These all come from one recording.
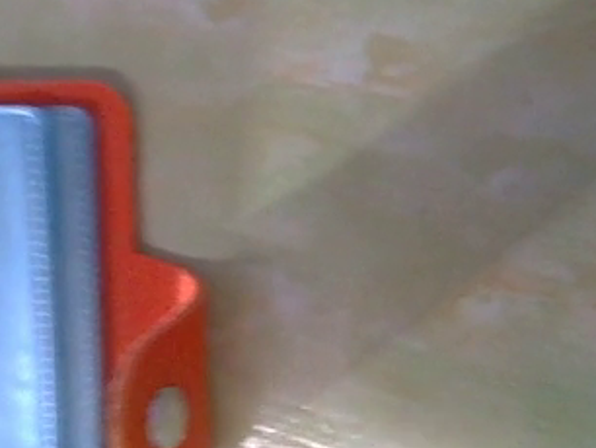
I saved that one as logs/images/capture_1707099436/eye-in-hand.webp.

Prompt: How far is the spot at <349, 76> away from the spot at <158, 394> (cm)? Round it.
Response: Approx. 6 cm.

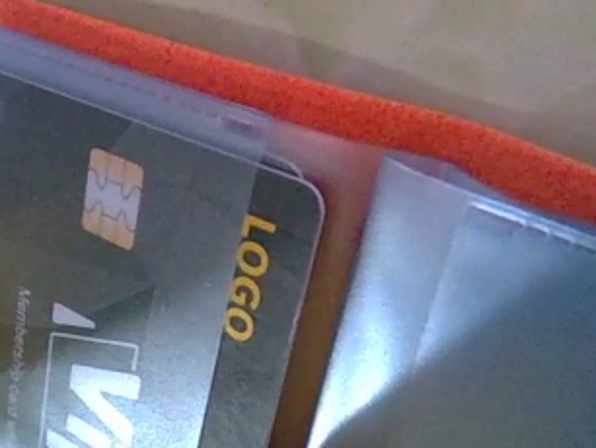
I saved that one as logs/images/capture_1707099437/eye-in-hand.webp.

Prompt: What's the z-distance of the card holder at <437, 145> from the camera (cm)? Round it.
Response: Approx. 8 cm.

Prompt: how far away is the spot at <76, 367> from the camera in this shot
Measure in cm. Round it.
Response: Approx. 11 cm.

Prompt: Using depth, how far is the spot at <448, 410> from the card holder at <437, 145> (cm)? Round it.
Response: Approx. 3 cm.

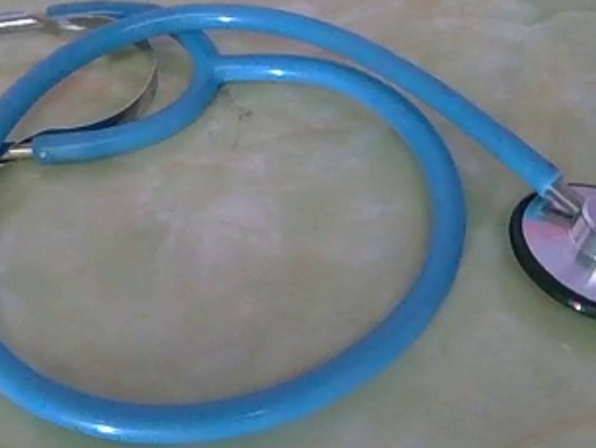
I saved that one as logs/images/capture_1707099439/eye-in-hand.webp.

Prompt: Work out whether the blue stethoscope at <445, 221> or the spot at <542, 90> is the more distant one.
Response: The spot at <542, 90>.

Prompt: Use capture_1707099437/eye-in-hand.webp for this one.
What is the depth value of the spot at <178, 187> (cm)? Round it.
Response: Approx. 9 cm.

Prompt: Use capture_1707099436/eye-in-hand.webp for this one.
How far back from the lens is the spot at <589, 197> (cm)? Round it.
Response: Approx. 11 cm.

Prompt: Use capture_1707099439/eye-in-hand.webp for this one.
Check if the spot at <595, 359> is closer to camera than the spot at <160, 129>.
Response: Yes.

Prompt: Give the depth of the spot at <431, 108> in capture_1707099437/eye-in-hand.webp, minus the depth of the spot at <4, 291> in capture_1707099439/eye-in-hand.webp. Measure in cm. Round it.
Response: -11 cm.

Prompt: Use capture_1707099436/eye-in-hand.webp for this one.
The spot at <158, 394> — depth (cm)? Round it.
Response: Approx. 13 cm.

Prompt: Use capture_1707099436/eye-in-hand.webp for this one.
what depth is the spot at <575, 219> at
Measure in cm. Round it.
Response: Approx. 12 cm.

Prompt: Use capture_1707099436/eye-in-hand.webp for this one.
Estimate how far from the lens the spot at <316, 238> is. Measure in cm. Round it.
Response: Approx. 13 cm.

